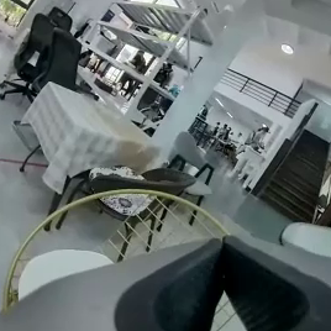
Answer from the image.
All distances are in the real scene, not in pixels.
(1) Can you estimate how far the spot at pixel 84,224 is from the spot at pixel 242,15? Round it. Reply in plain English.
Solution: The distance from the spot at pixel 242,15 to the spot at pixel 84,224 is 2.3 meters.
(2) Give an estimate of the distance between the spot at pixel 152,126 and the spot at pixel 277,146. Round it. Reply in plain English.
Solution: The vector from the spot at pixel 152,126 to the spot at pixel 277,146 has a length of 2.2 meters.
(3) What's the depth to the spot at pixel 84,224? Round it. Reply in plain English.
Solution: Relative to the camera, the spot at pixel 84,224 sits at a depth of 1.1 meters.
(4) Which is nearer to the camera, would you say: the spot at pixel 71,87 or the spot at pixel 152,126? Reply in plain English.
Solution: Of the two, the spot at pixel 71,87 and the spot at pixel 152,126, the one nearest the camera is the spot at pixel 71,87.
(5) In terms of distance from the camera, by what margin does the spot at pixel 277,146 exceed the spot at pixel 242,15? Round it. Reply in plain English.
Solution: From the viewpoint, the spot at pixel 277,146 is farther than the spot at pixel 242,15 by approximately 1.3 meters.
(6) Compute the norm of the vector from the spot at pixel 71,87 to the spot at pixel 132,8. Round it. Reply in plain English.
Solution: The distance separating the spot at pixel 71,87 and the spot at pixel 132,8 is roughly 1.7 meters.
